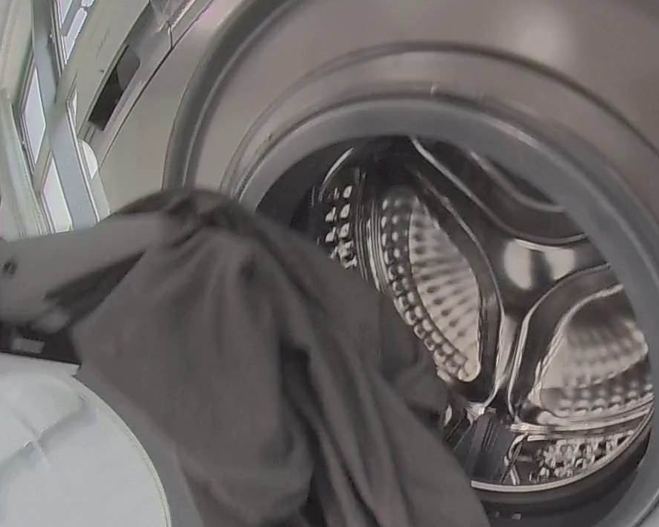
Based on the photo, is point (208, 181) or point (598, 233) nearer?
point (598, 233)

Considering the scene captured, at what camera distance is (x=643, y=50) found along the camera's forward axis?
0.10m

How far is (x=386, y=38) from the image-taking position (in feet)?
0.54

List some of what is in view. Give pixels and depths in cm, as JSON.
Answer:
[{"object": "drum", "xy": [488, 329], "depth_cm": 46.6}]

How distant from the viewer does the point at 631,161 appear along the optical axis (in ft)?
0.37

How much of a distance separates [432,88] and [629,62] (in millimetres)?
76

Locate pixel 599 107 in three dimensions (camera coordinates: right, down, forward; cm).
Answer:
(8.8, -6.2, 11.6)

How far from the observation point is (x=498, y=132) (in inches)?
5.52

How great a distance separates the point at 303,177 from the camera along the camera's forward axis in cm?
24.3

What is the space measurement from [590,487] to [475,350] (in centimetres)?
29.5

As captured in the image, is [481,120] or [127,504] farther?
[127,504]

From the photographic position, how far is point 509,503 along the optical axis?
24.6 cm

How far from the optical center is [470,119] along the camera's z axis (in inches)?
5.75

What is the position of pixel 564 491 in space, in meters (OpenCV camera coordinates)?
(0.171, 0.167, 0.217)

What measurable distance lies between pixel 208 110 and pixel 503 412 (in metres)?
0.48

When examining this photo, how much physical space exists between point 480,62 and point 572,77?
3.6 cm

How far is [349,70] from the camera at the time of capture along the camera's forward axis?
18.3cm

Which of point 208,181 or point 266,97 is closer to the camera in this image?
point 266,97
